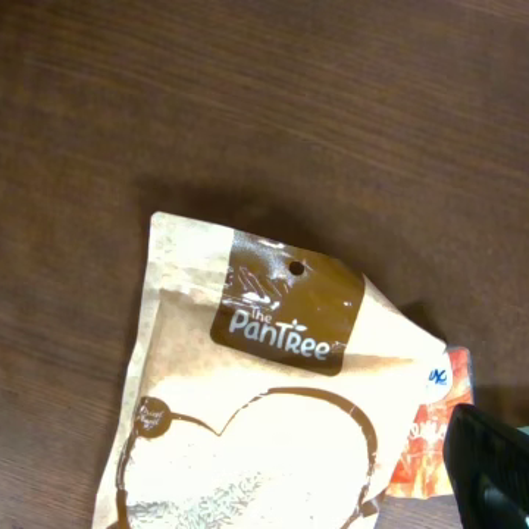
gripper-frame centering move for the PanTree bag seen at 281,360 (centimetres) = 4 to the right / 8 down
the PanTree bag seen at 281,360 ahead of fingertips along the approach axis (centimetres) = 13
